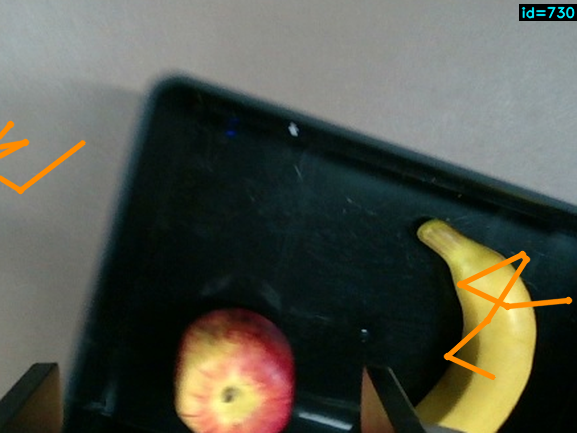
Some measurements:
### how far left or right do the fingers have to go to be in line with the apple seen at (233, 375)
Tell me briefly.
0.5 cm right, more or less.

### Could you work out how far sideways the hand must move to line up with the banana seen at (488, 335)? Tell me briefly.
Close to 15.0 cm right.

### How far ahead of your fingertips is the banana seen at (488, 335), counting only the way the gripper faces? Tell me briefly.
Approximately 12.5 cm.

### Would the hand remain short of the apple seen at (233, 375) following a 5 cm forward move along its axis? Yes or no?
Yes.

